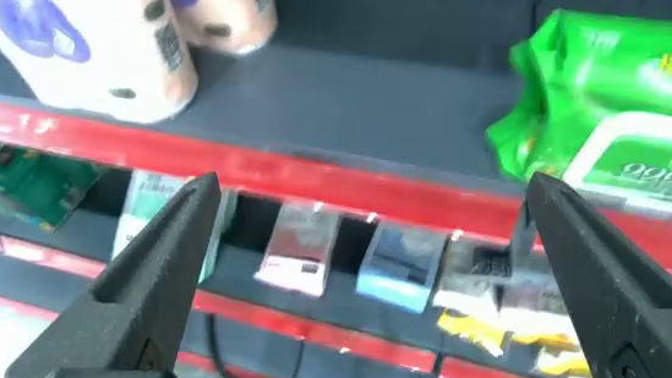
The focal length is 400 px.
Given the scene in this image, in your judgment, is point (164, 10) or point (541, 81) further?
point (164, 10)

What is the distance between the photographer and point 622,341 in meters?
0.079

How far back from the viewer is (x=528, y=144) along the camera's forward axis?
0.903 ft

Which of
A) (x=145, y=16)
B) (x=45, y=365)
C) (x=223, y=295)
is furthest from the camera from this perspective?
(x=223, y=295)

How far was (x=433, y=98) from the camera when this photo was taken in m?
0.355

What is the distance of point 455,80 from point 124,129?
303 mm

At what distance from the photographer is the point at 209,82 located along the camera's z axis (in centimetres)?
38.3

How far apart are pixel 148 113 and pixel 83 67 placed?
56 mm

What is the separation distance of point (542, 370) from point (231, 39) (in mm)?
652

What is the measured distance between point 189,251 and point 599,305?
9.9cm

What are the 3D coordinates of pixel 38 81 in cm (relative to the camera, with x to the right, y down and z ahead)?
(-26.1, -9.4, 35.2)

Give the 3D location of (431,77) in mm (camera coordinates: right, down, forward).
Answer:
(90, -104, 375)

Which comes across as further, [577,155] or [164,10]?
[164,10]

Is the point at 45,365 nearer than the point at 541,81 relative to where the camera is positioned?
Yes

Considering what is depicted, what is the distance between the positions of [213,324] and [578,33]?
2.510ft

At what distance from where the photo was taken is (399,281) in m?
0.657

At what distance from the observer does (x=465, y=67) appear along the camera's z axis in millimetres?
383

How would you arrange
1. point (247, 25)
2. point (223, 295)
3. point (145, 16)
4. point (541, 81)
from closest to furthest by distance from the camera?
point (541, 81)
point (145, 16)
point (247, 25)
point (223, 295)

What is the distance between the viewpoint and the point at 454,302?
2.132ft

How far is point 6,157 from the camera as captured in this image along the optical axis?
68.4 cm

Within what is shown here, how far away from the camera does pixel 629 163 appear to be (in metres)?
0.233

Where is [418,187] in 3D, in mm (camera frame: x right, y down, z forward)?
(63, -1, 302)

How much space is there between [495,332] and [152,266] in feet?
2.200
